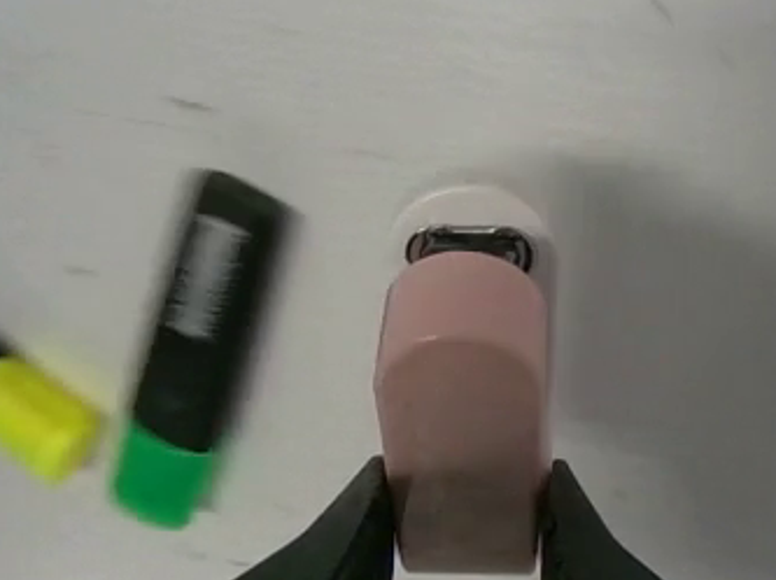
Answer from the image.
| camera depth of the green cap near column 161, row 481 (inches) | 9.9 |
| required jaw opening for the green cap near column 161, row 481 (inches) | 1.0 |
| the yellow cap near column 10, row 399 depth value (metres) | 0.255 |
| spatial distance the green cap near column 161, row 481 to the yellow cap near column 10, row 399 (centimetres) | 5.0 |
